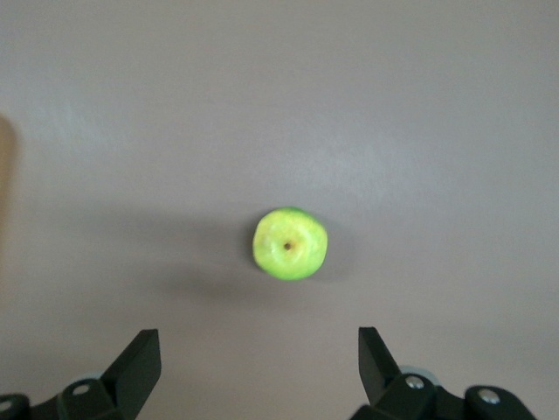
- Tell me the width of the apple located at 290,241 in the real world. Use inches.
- 2.9 in
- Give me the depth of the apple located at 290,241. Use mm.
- 326 mm
